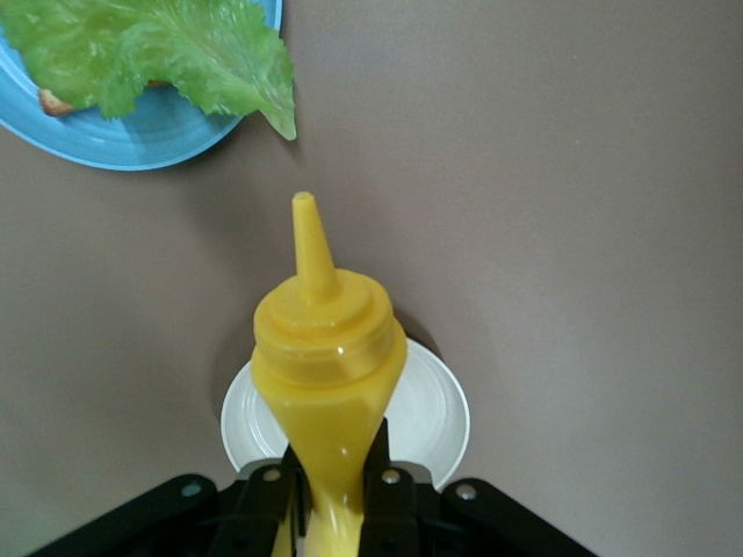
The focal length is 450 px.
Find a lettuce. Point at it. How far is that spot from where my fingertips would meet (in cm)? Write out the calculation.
Where the fingertips would meet: pixel (344, 443), depth ≈ 16.4 cm
Lettuce: pixel (91, 51), depth ≈ 24.9 cm
Ahead = object depth − fingertip depth = 24.9 − 16.4 = 8.5 cm
Right of the fingertips ≈ -14.7 cm
Down from the fingertips ≈ -18.8 cm
Total distance = √(ahead² + right² + down²) = √(8.5² + (-14.7)² + (-18.8)²) = 25.3 cm
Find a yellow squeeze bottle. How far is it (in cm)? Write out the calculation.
Pixel: (331, 347)
Opposite edges: (252, 361), (390, 395)
Span in the image = √((390 − 252)² + (395 − 361)²) = 142 px
Physical span ≈ 3.8 cm
Distance = focal length × physical span ÷ span in the image = 450 × 3.8 ÷ 142 = 12.0 cm
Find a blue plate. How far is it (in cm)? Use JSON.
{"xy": [166, 132], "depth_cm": 27.9}
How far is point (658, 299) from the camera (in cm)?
35.0
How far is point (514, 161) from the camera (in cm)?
30.7
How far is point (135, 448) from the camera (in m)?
0.396
